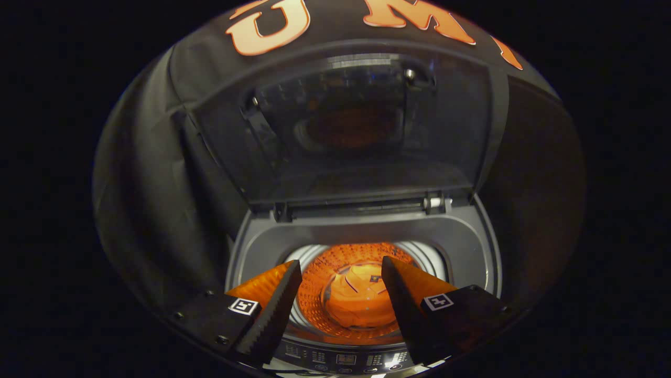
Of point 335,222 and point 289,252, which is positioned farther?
point 289,252

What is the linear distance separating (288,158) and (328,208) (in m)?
0.102

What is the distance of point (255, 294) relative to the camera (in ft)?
0.257

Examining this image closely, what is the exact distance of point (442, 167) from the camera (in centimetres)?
18.5

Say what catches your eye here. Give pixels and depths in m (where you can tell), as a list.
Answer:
- drum (314, 294)
- washing machine (361, 234): 0.254 m

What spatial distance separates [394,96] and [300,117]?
99 millimetres

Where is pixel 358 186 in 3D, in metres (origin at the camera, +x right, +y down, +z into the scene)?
(0.023, -0.015, 0.222)

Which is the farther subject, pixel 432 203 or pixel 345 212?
pixel 345 212

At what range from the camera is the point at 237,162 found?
0.209 meters

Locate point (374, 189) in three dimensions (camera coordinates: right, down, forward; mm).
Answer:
(44, -9, 223)

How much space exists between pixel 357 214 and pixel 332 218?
0.119 feet

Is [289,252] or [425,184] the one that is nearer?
[425,184]

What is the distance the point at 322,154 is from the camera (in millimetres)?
193

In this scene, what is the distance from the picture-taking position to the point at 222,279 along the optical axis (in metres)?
0.480

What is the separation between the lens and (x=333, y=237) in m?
0.264

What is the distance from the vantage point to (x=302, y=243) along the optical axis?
0.938ft

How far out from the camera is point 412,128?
0.158 meters

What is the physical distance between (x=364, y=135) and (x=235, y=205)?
76.9 cm
